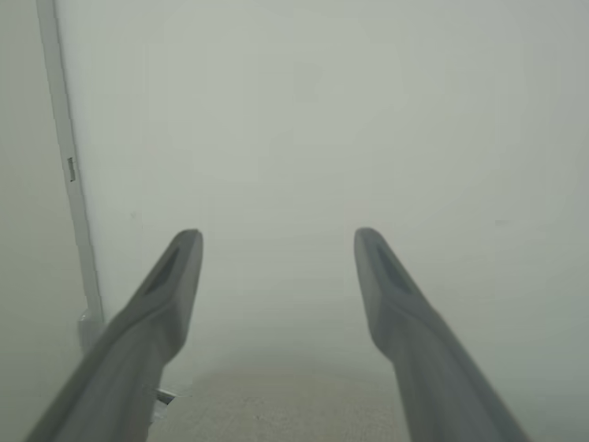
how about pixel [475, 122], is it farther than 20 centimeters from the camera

Yep.

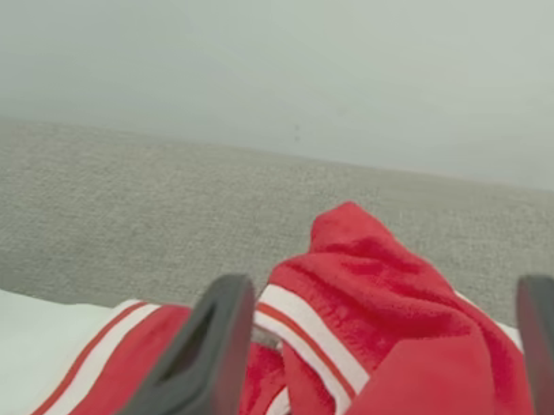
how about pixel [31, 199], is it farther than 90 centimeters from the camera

Nope.

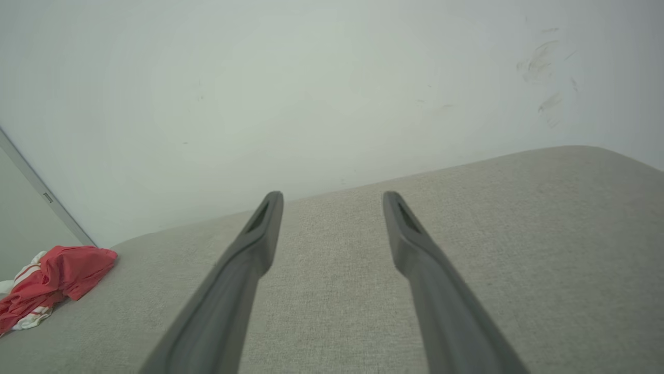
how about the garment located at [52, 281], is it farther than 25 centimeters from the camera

Yep.

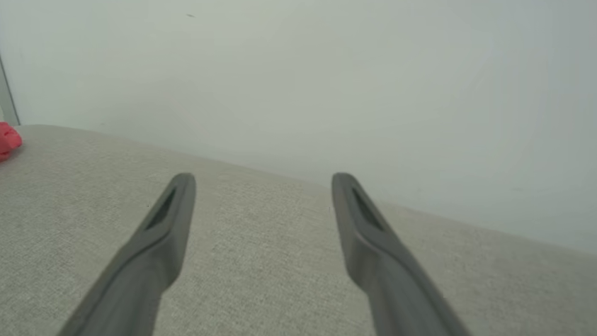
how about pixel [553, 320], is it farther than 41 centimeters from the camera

Nope.

